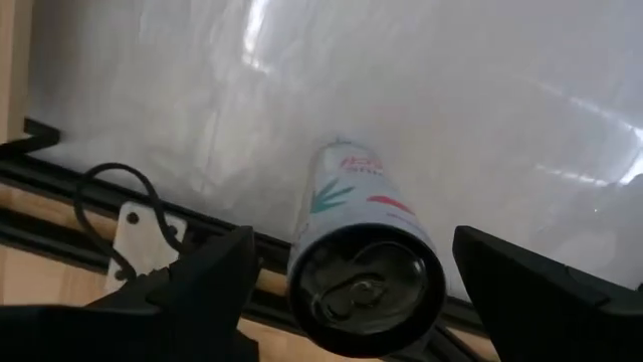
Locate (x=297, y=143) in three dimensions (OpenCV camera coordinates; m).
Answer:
(-0.021, -0.032, 0.255)

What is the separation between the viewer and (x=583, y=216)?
0.980 feet

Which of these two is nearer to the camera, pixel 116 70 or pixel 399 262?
pixel 399 262

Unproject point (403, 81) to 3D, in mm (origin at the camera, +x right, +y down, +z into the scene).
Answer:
(61, -79, 252)

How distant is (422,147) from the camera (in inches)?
10.51

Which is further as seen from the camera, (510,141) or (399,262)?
(510,141)

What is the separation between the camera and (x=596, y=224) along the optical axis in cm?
30.2

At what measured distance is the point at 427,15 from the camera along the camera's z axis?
0.241 meters

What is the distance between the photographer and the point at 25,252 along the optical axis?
0.242m

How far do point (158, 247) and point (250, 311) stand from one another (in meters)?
0.087

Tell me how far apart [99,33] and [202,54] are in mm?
69

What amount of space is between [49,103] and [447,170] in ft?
1.009

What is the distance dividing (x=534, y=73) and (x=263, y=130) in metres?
0.222

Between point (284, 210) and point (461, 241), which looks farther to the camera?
point (284, 210)

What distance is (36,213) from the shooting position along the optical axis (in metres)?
0.246

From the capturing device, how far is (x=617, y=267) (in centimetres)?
31.5

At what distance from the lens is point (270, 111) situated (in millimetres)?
247
